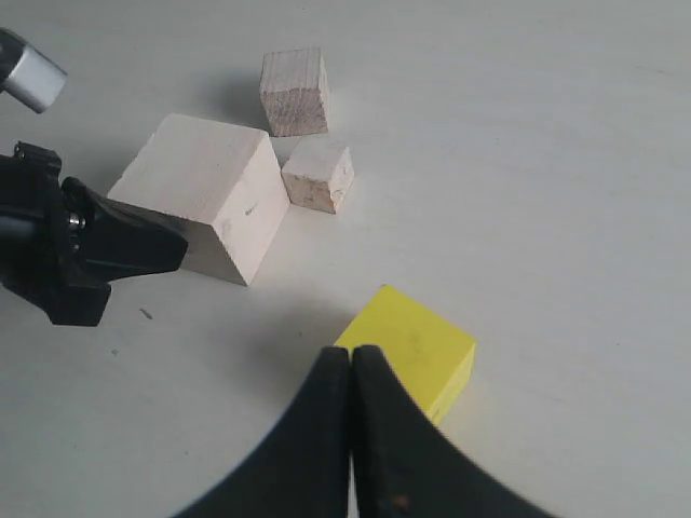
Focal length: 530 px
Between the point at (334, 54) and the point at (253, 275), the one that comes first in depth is the point at (253, 275).
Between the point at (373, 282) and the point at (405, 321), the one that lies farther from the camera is the point at (373, 282).
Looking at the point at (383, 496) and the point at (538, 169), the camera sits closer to the point at (383, 496).
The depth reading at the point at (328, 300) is 37.1 cm.
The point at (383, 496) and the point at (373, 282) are 31.0 cm apart.
